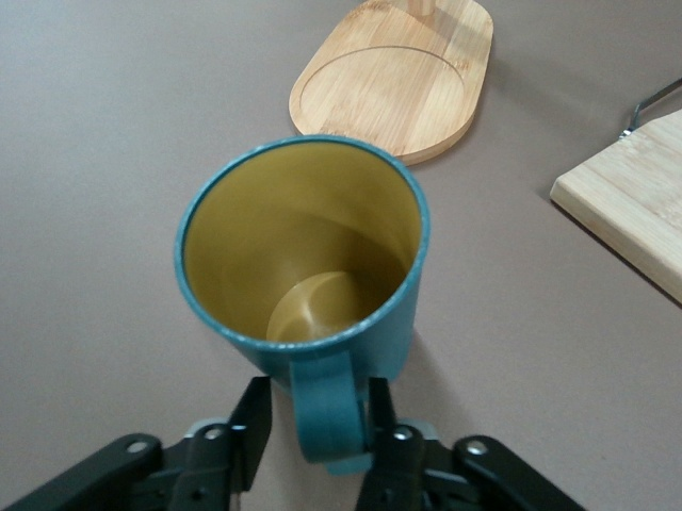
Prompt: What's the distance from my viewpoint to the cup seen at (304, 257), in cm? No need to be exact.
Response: Somewhere near 21 centimetres.

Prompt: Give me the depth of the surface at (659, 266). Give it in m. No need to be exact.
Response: Around 0.20 metres.

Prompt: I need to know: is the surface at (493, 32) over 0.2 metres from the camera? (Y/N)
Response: Y.

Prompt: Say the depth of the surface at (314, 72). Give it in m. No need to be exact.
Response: That's 0.32 metres.

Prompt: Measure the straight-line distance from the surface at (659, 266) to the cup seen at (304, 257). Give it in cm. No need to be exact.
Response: Around 18 centimetres, point to point.

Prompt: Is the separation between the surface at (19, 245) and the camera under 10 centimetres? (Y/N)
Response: N.

